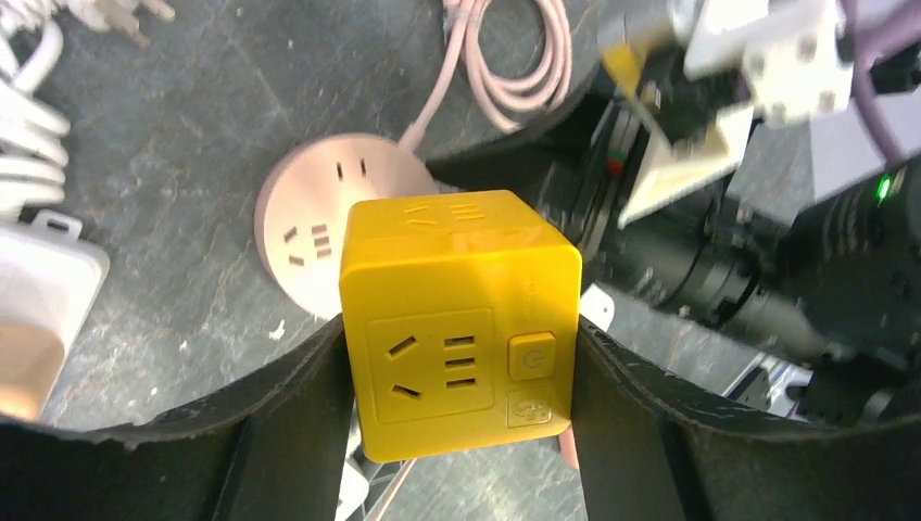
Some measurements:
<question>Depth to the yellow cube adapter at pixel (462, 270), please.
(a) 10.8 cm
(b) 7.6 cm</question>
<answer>(a) 10.8 cm</answer>
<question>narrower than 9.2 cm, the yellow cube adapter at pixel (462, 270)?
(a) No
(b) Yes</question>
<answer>(b) Yes</answer>
